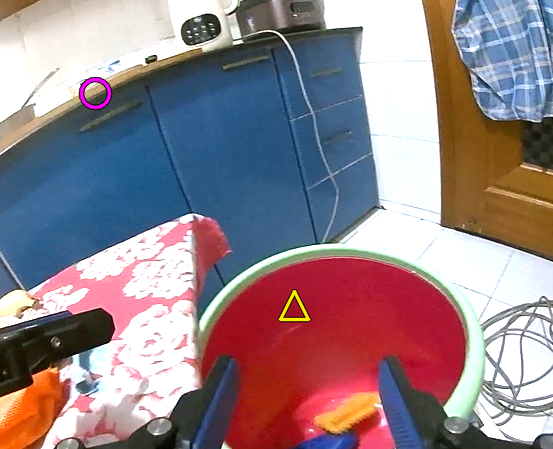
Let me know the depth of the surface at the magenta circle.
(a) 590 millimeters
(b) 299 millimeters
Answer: (a) 590 millimeters
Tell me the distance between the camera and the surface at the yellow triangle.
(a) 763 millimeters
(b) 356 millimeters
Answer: (b) 356 millimeters
